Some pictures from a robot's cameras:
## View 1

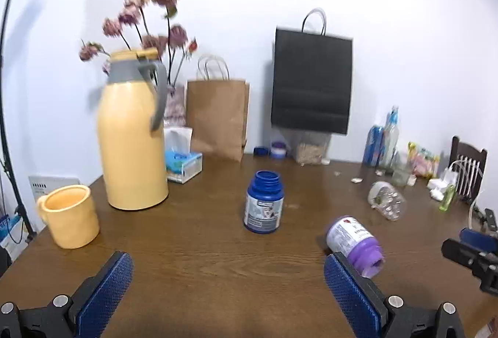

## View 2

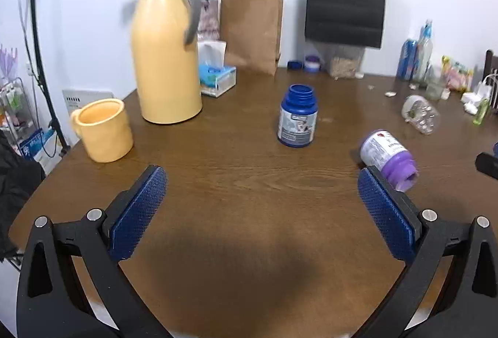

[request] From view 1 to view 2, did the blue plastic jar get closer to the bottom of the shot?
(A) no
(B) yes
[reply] A
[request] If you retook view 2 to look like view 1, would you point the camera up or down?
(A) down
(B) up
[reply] B
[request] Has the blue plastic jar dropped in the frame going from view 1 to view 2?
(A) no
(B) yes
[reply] A
